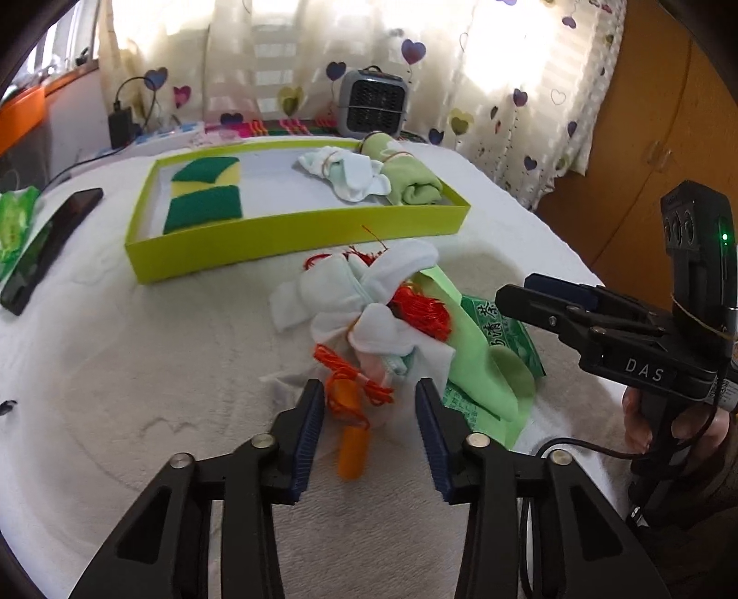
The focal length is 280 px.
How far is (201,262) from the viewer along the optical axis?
16.1 cm

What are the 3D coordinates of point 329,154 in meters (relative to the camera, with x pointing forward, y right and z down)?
(0.247, -0.040, -0.157)

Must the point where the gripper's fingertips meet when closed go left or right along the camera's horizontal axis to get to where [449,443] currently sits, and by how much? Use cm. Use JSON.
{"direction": "right", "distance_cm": 2.4}

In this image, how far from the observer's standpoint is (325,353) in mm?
126

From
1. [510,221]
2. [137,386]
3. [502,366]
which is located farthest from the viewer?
[510,221]

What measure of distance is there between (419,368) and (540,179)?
3.177ft

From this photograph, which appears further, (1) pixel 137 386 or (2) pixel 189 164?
(2) pixel 189 164

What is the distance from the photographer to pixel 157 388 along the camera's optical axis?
0.375ft

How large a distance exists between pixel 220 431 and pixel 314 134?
0.490 meters

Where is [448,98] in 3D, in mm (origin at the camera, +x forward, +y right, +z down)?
(489, 178, -487)

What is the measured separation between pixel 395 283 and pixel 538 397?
0.127m

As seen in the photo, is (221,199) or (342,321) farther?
(221,199)

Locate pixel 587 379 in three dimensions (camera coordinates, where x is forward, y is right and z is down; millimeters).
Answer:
(185, 185, 56)

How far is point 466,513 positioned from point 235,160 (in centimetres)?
31.3

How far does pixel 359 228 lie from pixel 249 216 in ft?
0.300

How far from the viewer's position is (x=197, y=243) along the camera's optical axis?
14.8 cm

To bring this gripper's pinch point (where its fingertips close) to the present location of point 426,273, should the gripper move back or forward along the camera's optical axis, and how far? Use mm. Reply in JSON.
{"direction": "forward", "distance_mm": 37}

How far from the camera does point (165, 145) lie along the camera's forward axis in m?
0.299

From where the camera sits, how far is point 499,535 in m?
0.041

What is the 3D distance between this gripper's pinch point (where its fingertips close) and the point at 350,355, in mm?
18

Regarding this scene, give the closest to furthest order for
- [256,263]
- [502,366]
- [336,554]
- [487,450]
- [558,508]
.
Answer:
[558,508] < [487,450] < [336,554] < [502,366] < [256,263]

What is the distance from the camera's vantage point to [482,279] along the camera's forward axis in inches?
9.07

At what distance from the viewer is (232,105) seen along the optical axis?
1.260 feet

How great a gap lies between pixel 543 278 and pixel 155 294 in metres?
0.273

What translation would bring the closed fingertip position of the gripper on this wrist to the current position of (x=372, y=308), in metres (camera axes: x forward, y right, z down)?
(0.003, 0.002, -0.037)

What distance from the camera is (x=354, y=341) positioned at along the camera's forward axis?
0.127 meters

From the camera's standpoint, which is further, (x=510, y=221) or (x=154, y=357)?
(x=510, y=221)
